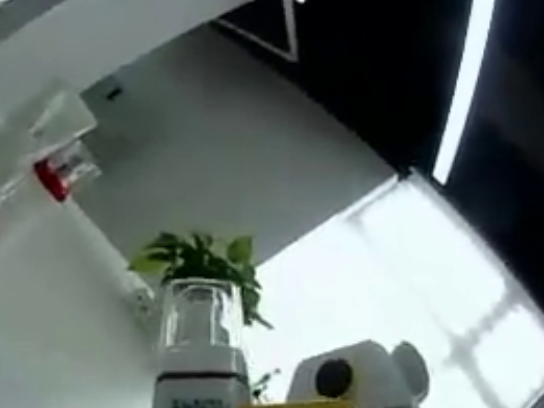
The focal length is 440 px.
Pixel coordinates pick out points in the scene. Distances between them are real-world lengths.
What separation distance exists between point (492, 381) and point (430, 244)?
0.943 m

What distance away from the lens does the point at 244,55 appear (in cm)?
362.2

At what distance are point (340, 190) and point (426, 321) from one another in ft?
3.268

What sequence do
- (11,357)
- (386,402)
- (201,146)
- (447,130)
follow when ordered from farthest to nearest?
(201,146)
(447,130)
(11,357)
(386,402)

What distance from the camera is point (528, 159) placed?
2.331 meters

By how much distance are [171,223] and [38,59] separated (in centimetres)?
139.1

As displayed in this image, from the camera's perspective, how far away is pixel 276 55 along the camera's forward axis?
11.795 ft

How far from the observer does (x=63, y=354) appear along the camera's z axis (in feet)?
1.470

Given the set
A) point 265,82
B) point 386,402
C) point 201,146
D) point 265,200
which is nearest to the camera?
point 386,402

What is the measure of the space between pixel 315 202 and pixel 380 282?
0.650 metres

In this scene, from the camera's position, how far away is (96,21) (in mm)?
2488

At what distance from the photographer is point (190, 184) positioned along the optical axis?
2944mm

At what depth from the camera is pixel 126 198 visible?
9.546ft

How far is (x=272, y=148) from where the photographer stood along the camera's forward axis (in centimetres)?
308.0

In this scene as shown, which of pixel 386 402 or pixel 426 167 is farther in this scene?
pixel 426 167

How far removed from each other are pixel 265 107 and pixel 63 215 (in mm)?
2445

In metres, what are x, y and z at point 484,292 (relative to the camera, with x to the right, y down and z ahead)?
(1.373, 0.490, 2.540)

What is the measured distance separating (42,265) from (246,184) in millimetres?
2350

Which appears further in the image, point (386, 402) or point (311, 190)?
point (311, 190)

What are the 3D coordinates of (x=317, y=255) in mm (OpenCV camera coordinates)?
(284, 307, 2694)

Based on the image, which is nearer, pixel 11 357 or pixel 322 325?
pixel 11 357

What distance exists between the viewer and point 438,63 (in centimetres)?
255.9

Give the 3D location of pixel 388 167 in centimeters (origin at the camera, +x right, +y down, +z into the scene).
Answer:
(81.0, -27.0, 298.7)
